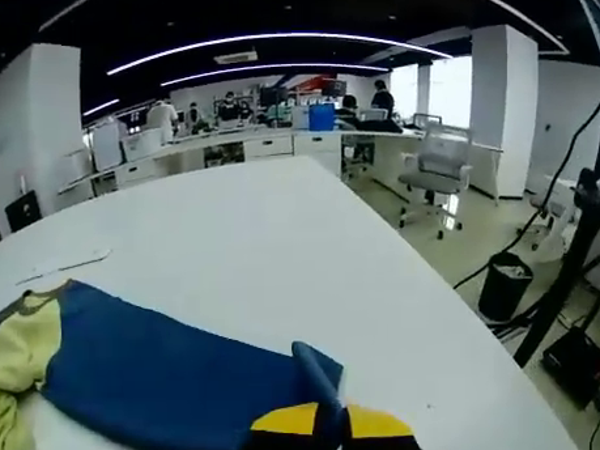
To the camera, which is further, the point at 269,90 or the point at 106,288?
the point at 269,90

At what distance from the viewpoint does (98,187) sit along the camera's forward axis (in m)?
2.696

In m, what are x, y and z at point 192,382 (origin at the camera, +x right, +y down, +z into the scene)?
(-0.081, 0.109, 0.165)

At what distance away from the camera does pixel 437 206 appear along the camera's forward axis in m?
2.534

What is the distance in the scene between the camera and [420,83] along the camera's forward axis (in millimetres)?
4763

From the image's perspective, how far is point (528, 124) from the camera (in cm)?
274.6

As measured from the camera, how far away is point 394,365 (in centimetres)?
16.9

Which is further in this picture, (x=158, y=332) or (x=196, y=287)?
(x=196, y=287)

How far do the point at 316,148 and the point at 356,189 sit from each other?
1.145m

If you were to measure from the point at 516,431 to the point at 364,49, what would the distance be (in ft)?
22.973

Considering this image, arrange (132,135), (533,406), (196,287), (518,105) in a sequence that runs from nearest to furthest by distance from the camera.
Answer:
(533,406) → (196,287) → (132,135) → (518,105)

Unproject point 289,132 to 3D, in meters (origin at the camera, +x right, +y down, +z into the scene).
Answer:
(-0.098, -0.784, 2.246)

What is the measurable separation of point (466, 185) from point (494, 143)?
1672 mm

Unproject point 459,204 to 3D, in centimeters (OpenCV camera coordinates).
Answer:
(178.3, -29.6, 275.8)

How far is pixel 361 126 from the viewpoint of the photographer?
8.045ft

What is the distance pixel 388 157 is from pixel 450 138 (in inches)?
40.34

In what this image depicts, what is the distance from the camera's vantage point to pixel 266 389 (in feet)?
0.503

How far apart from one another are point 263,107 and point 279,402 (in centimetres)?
578.9

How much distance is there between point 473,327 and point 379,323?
0.086 meters

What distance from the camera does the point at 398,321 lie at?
0.212 m

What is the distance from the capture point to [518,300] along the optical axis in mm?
1101

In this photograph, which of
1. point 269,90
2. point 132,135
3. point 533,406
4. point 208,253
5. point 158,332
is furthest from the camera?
point 269,90
